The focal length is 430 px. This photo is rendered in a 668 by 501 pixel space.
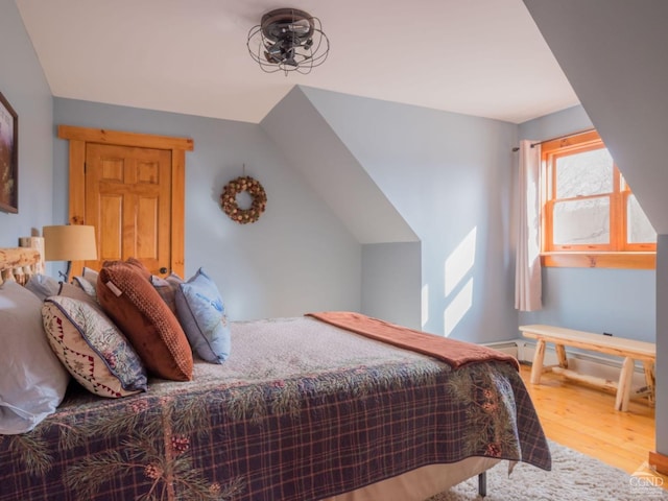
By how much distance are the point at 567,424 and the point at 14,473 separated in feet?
9.63

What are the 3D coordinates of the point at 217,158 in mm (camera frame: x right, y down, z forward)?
(-1116, -886, 4105)

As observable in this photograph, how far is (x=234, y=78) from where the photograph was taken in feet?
10.5

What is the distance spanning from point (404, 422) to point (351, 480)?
11.3 inches

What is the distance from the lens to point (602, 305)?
3588mm

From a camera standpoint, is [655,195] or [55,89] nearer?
[655,195]

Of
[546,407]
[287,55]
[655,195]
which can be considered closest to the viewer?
[655,195]

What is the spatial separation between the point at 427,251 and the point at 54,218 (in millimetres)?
3189

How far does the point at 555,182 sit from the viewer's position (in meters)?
4.07

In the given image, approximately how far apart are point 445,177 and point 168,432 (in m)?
3.34

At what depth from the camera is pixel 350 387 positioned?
156 cm

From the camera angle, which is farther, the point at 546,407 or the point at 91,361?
the point at 546,407

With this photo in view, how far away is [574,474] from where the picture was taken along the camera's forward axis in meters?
2.14

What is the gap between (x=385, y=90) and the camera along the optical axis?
342 centimetres

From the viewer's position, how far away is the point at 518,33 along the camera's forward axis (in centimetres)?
251

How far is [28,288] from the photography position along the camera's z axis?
5.67ft

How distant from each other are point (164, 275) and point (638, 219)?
4.02 meters

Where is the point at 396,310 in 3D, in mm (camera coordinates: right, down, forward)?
(616, 595, 4246)

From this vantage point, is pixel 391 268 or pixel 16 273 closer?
pixel 16 273

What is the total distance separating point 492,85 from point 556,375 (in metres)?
2.56

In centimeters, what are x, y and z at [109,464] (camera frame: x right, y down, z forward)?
(-62, 59, 118)

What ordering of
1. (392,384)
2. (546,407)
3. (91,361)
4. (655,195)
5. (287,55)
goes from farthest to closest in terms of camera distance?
(546,407), (287,55), (655,195), (392,384), (91,361)

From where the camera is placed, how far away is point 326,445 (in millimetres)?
1462
